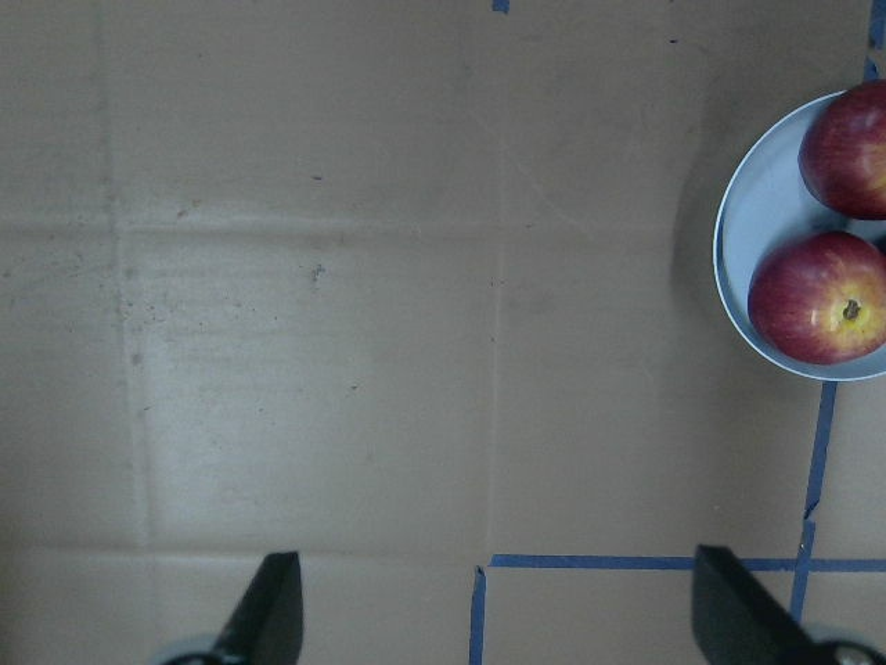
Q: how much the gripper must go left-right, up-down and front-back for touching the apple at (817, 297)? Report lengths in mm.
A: 197 right / 59 up / 207 forward
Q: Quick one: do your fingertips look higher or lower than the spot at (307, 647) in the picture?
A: higher
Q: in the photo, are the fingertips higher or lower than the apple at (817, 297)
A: lower
